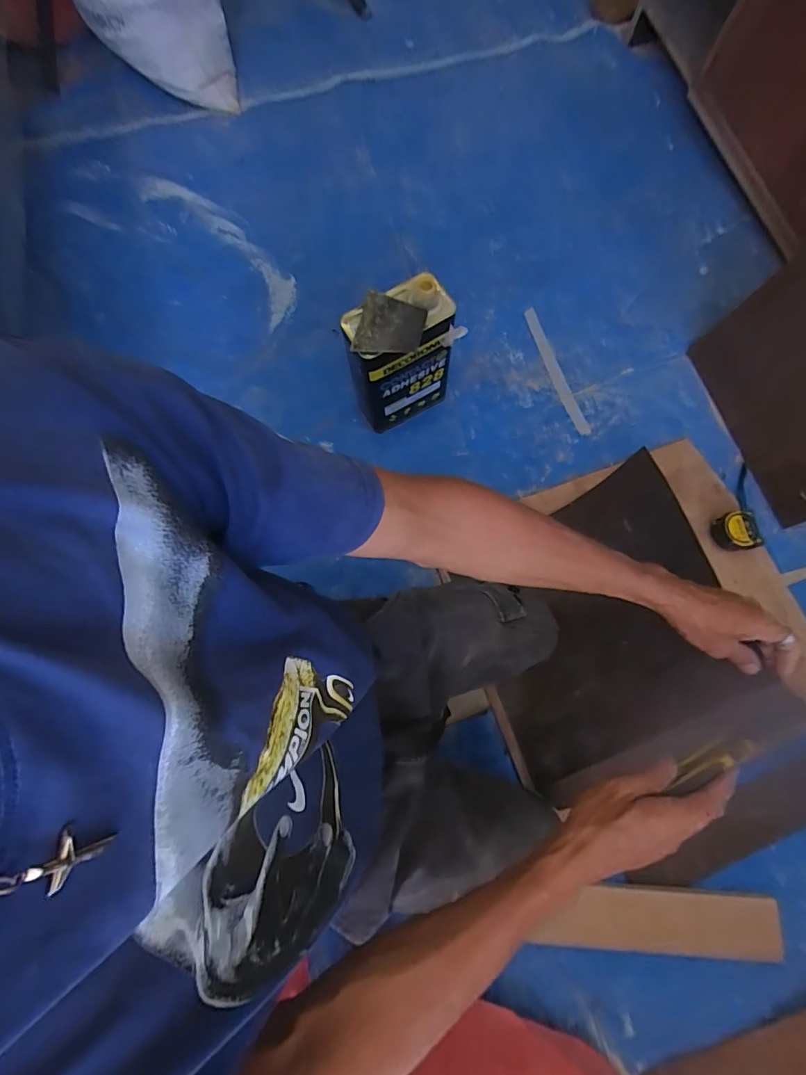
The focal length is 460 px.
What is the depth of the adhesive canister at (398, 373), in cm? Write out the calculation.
Edges: (349, 371), (455, 314)
Actual size ≈ 20.6 cm
Size in the image = √((455 − 349)² + (371 − 314)²) = 120 px
Distance from the camera = focal length × actual size ÷ size in the image = 460 × 20.6 ÷ 120 = 79.0 cm
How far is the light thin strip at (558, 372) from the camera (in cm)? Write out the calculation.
Edges: (525, 310), (585, 436)
Actual size ≈ 28.1 cm
Size in the image = √((585 − 525)² + (436 − 310)²) = 140 px
Distance from the camera = focal length × actual size ÷ size in the image = 460 × 28.1 ÷ 140 = 92.3 cm
